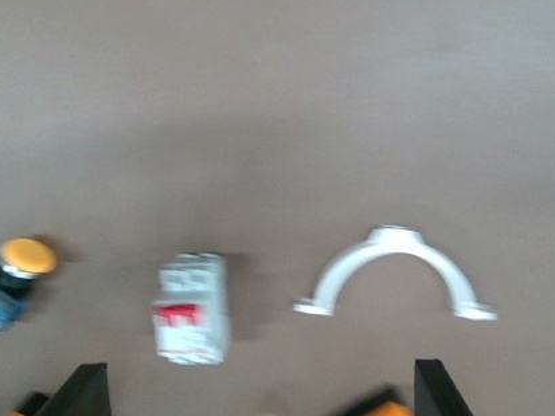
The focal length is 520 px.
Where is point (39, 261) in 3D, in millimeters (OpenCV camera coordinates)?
(-198, 44, 441)

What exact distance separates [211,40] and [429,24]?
0.171 m

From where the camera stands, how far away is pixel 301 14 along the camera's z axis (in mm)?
397

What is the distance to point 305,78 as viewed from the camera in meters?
0.408

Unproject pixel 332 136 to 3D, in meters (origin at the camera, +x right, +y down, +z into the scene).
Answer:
(0.045, -0.058, 0.416)

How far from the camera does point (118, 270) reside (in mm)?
457

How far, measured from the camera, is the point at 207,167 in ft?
1.412

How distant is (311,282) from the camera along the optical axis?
444mm

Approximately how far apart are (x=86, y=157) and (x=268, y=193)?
155mm

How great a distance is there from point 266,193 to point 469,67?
190 mm

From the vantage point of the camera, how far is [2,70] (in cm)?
42.8

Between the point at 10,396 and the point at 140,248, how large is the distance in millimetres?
194

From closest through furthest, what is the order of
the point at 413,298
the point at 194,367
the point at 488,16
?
the point at 488,16, the point at 413,298, the point at 194,367

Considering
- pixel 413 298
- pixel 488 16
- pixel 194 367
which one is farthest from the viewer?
pixel 194 367

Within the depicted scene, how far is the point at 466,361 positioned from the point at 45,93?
1.382 ft

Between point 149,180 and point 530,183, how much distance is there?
31.1cm

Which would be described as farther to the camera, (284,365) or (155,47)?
(284,365)

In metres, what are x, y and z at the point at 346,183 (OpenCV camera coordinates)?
(0.056, -0.021, 0.423)

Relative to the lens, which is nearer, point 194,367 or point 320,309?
point 320,309

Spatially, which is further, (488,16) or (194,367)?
(194,367)

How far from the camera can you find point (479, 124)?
404mm

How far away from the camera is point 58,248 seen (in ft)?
1.502

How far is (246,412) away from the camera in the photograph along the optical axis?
1.560ft
